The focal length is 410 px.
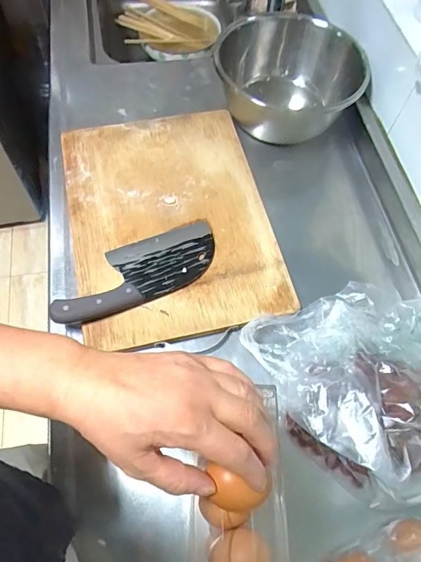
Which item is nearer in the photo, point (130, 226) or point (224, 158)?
point (130, 226)

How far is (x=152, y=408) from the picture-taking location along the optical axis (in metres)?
0.26

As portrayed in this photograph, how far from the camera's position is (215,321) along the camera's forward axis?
1.807ft

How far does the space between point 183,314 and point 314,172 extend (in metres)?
0.39

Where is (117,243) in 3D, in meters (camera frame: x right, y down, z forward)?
(-0.135, -0.054, 0.601)

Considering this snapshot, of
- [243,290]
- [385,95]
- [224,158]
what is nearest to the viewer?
[243,290]

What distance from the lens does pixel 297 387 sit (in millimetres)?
445

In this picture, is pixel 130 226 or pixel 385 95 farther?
pixel 385 95

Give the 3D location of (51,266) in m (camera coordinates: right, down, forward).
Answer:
(-0.231, -0.021, 0.599)

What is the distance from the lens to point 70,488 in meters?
0.47

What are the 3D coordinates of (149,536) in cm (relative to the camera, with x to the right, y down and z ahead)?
(-6.6, 27.7, 44.9)

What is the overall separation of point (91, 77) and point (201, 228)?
0.44 meters

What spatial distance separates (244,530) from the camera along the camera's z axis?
0.33 m

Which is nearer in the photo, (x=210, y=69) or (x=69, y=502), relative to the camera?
(x=69, y=502)

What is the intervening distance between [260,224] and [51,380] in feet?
1.41

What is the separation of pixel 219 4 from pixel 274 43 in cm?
76.0

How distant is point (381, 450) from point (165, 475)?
9.47 inches

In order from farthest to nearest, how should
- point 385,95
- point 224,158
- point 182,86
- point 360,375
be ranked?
point 385,95, point 182,86, point 224,158, point 360,375

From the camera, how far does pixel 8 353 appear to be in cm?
28.0

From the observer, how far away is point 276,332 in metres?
0.57

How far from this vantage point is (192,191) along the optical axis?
657 millimetres

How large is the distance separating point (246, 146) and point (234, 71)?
152mm

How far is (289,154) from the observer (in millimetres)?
767
